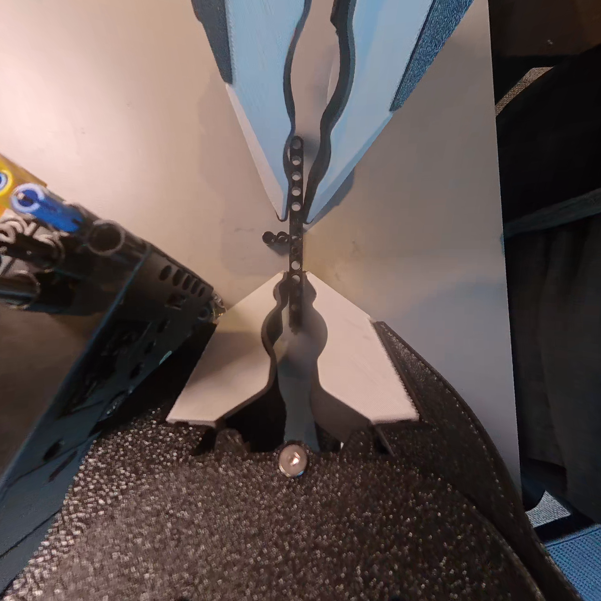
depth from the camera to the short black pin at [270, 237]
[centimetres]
The short black pin at [270, 237] sits about 15.2 cm away.
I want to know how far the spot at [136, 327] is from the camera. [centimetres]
Approximately 7.0 cm.
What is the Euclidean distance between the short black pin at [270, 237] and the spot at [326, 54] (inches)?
I'd say 5.0 in.
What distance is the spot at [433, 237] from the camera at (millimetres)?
That's 168 mm.
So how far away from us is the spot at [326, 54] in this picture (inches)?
6.5 in or so.
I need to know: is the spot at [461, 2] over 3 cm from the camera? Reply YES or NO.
YES
